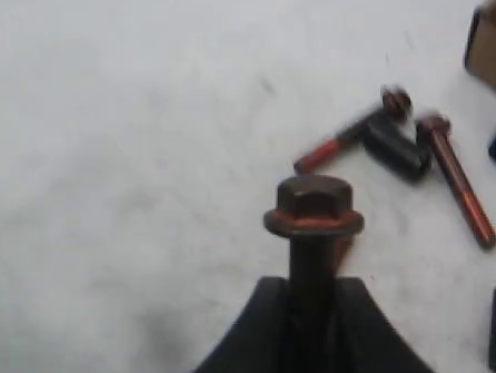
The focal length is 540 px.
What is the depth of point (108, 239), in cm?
27.2
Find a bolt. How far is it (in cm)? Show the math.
Pixel: (434, 127)
Edge pixels: (427, 117), (481, 246)
Apparent size = sqrt((481 - 427)**2 + (246 - 117)**2) = 140 px
True size ~ 7.2 cm
Depth = focal length * true size / apparent size = 540 * 7.2 / 140 = 27.8 cm
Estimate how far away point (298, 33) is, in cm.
34.5
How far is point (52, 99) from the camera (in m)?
0.321
